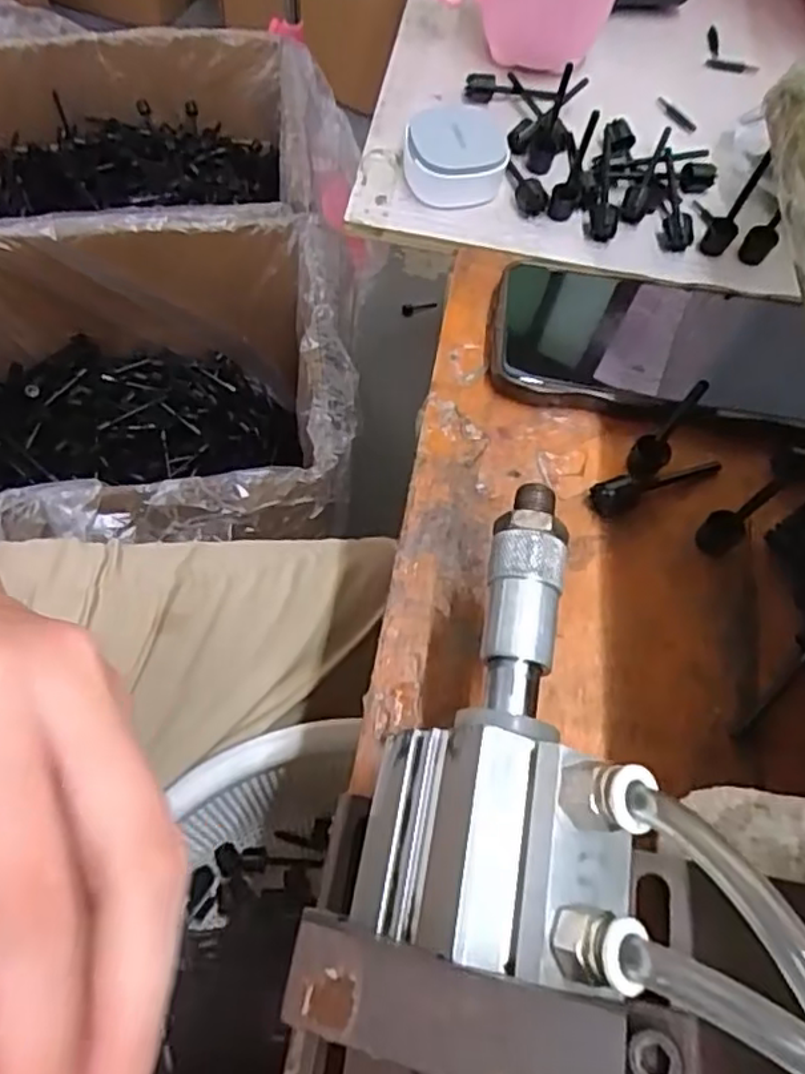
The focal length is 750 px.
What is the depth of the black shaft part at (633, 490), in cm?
32.3
